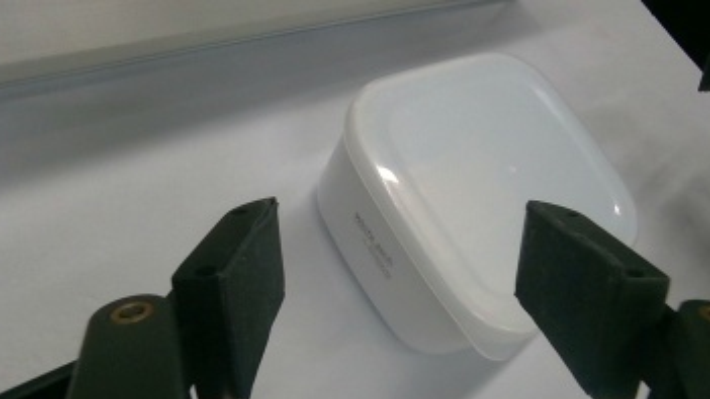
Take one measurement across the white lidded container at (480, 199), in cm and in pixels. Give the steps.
Real size ≈ 13.1 cm
Opposite edges: (362, 287), (568, 110)
Size in the image = √((568 - 362)² + (287 - 110)²) = 272 px
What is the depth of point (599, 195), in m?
0.198
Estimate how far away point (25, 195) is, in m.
0.164
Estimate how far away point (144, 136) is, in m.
0.192
